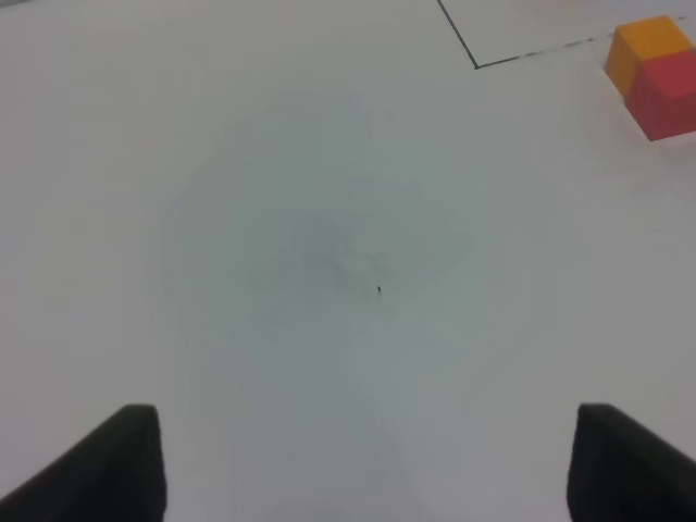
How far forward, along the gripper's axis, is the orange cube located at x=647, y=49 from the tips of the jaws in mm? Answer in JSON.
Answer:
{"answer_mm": 395}
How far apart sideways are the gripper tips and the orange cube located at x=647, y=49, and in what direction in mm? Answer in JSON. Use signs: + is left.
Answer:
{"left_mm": -208}
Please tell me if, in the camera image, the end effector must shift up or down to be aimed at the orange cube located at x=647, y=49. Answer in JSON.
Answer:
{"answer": "up"}
